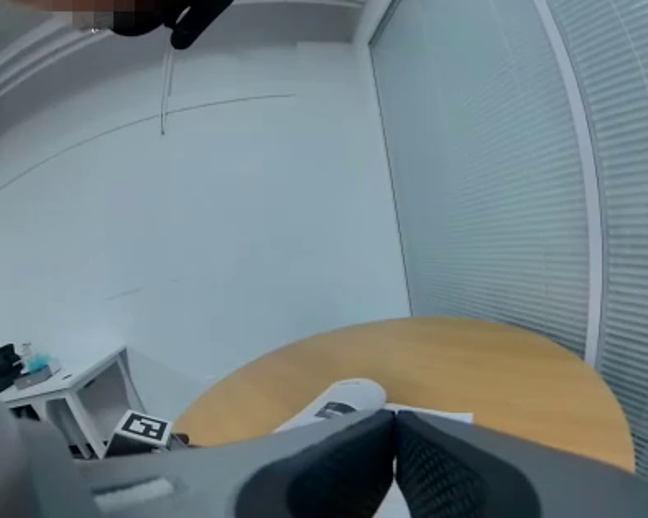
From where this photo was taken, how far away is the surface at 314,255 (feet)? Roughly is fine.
5
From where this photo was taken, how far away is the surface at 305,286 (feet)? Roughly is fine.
5
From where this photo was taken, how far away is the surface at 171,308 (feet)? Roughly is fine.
5
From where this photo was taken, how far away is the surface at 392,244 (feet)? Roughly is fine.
5
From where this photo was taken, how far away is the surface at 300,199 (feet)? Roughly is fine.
5
